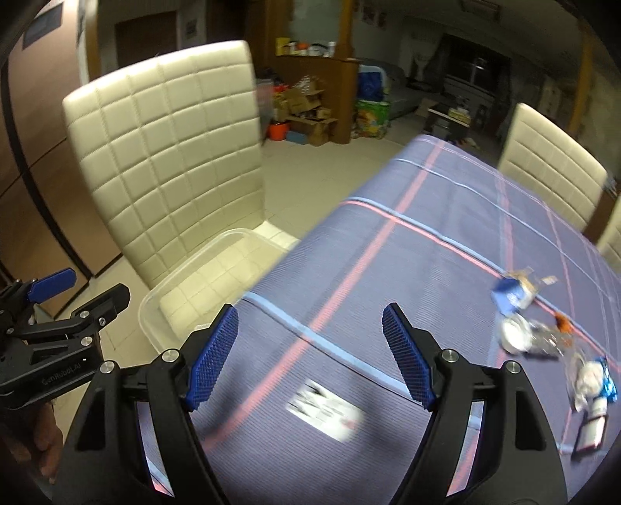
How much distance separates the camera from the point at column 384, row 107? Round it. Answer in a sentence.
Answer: Measured from the camera, the point at column 384, row 107 is 2.16 metres away.
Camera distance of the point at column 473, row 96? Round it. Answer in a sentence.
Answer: The distance from the camera to the point at column 473, row 96 is 3.74 metres.
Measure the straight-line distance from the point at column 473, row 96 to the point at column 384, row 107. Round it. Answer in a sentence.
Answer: The point at column 473, row 96 and the point at column 384, row 107 sit about 3.98 metres from each other.
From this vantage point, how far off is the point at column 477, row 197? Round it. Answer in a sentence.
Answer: Measured from the camera, the point at column 477, row 197 is 0.31 metres away.
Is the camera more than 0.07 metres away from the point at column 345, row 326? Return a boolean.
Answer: true
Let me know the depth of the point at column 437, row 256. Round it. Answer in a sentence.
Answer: Seen from the camera, the point at column 437, row 256 lies at a depth of 0.22 metres.
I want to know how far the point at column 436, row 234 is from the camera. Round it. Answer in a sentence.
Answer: Seen from the camera, the point at column 436, row 234 lies at a depth of 0.24 metres.
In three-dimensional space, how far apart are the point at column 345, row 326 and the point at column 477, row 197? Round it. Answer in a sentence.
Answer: A straight line from the point at column 345, row 326 to the point at column 477, row 197 would be 0.32 metres long.
